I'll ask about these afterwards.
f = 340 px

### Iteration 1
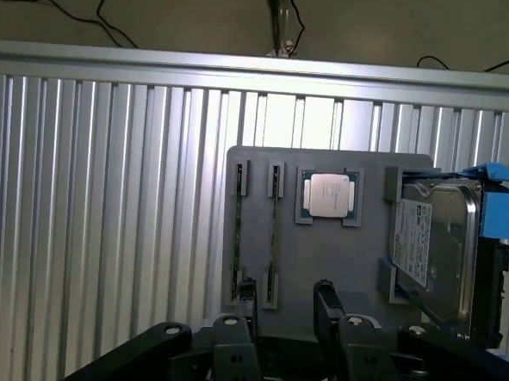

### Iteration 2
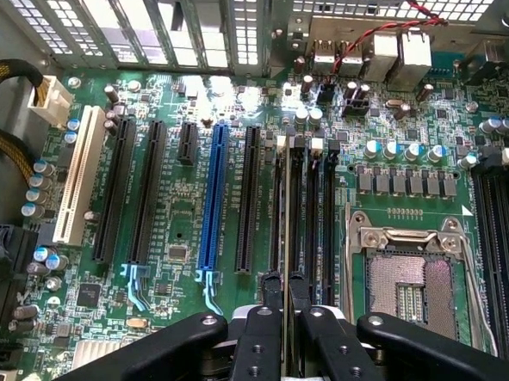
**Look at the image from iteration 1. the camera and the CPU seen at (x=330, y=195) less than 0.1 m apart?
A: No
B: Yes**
A

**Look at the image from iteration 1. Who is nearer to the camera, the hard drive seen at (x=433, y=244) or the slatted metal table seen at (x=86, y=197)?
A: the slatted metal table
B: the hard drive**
B

